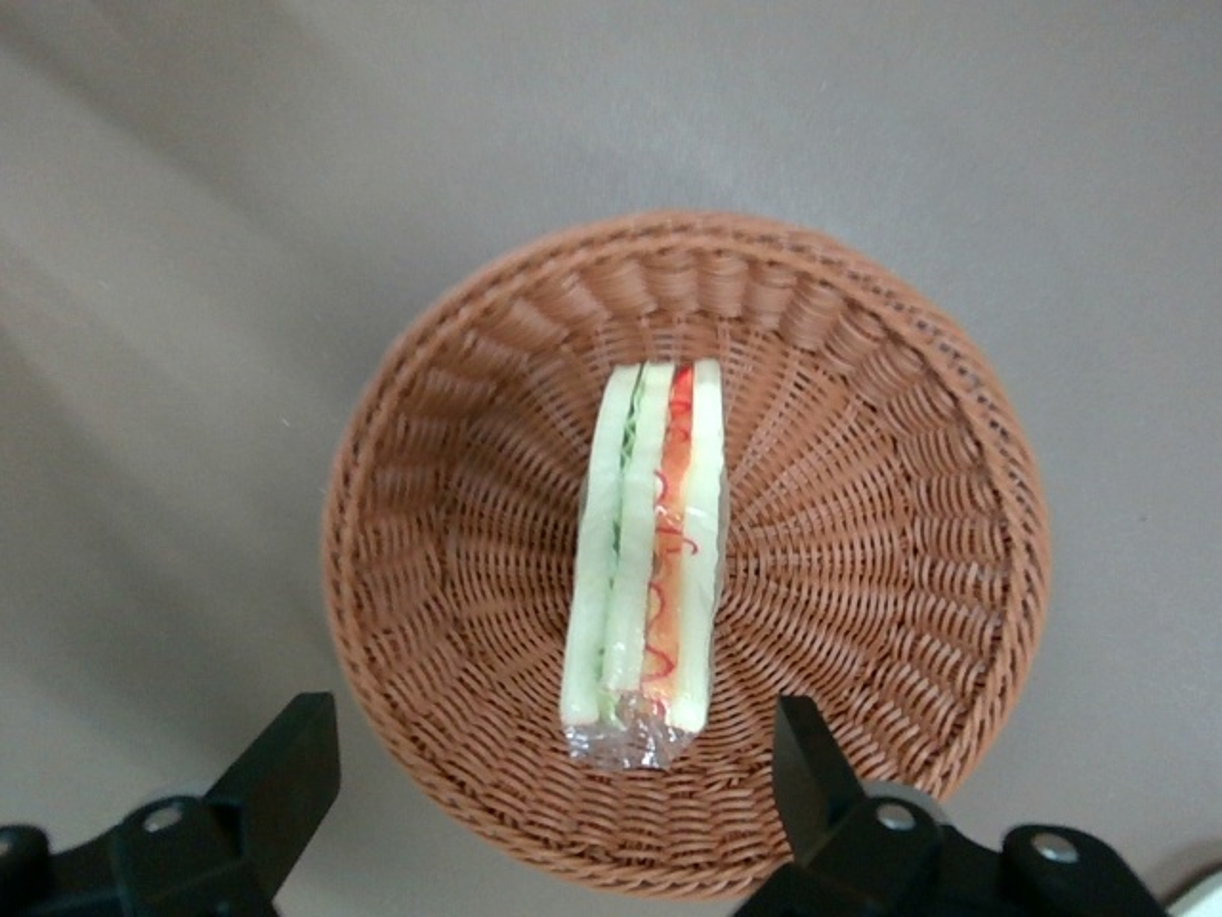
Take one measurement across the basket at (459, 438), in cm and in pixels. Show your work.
True size: about 28.8 cm
Opposite edges: (361, 705), (1000, 391)
Size in the image = sqrt((1000 - 361)^2 + (705 - 391)^2) = 712 px
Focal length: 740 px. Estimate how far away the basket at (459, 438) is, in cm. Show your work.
Distance from the camera = focal length * true size / size in the image = 740 * 28.8 / 712 = 29.9 cm
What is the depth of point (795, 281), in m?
0.285
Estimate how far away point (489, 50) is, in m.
0.316
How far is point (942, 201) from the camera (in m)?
0.319
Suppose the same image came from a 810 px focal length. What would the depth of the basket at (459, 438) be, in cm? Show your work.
Distance from the camera = focal length * true size / size in the image = 810 * 28.8 / 712 = 32.8 cm
